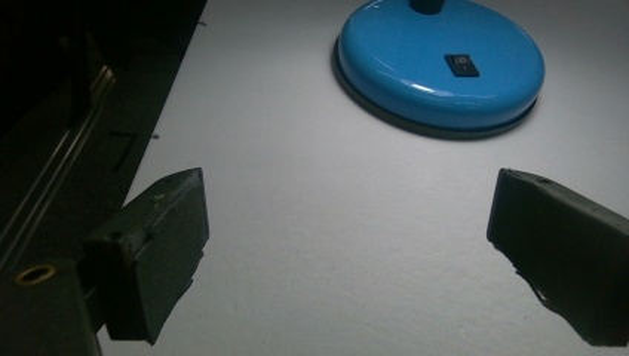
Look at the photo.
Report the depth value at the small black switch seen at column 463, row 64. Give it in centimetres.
~19.6 cm.
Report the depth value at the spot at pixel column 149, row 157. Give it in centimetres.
~17.5 cm.
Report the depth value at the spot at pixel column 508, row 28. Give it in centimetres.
~22.7 cm.
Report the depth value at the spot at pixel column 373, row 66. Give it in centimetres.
~19.8 cm.
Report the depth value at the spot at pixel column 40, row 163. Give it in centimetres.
~106.4 cm.
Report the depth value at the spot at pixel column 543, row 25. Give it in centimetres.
~28.4 cm.
